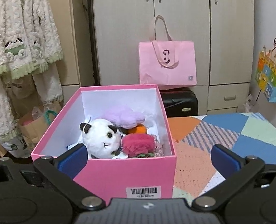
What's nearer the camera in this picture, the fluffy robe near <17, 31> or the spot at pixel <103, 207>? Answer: The spot at pixel <103, 207>.
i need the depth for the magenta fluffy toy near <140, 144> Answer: 33.8 centimeters.
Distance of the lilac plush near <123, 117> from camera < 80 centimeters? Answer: Yep.
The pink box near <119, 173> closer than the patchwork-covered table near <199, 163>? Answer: Yep.
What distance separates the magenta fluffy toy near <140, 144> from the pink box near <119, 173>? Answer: 9.9 centimeters.
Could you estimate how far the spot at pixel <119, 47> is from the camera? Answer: 109.7 centimeters.
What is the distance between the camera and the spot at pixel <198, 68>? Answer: 117.6 centimeters.
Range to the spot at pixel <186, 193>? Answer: 30.7 centimeters.
